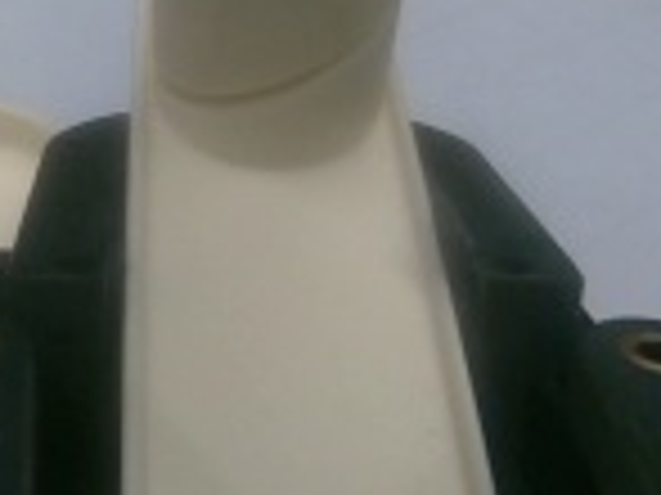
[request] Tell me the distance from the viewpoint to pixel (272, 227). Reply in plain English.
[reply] About 9.0 centimeters from the camera.
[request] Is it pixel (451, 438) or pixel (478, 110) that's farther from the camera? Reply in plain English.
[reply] Pixel (478, 110), by depth.
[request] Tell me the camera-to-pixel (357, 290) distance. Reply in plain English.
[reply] Around 8.6 centimeters.
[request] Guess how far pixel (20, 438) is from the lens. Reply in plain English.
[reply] Close to 6.2 centimeters.
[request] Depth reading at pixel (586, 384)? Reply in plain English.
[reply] About 7.4 centimeters from the camera.
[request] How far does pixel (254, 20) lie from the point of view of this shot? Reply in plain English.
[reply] I'd estimate 8.8 centimeters.
